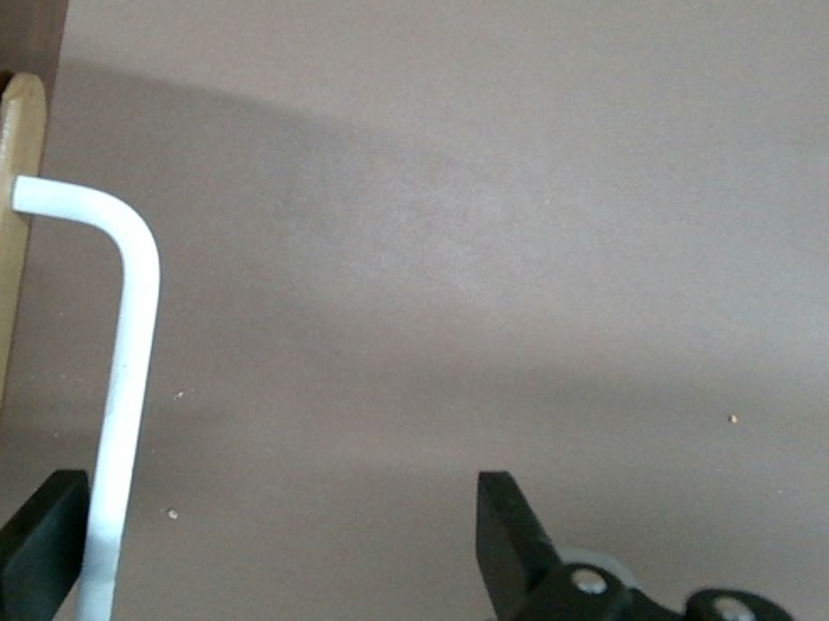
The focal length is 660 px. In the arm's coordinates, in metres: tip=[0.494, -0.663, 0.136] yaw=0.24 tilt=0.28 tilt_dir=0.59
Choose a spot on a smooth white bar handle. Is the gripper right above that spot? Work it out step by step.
Smooth white bar handle: at (129, 353)
Where the gripper would land: (224, 395)
Offset right in the image: about -0.035 m
Offset up in the image: about 0.046 m
Image right, in the arm's axes = (cos(yaw), sin(yaw)) = (cos(0.24), sin(0.24)) = (0.971, 0.238)
Image up, in the arm's axes = (-sin(yaw), cos(yaw)) = (-0.238, 0.971)
Move = offset right * image right + offset up * image up = -0.035 * (0.971, 0.238) + 0.046 * (-0.238, 0.971) = (-0.045, 0.036) m
New position = tip + move = (0.494, -0.663) + (-0.045, 0.036) = (0.449, -0.627) m
Distance to move = sqrt((-0.045)^2 + 0.036^2) = 0.058 m
Lined up (within 0.02 m)? 0.058 >= 0.02, so no
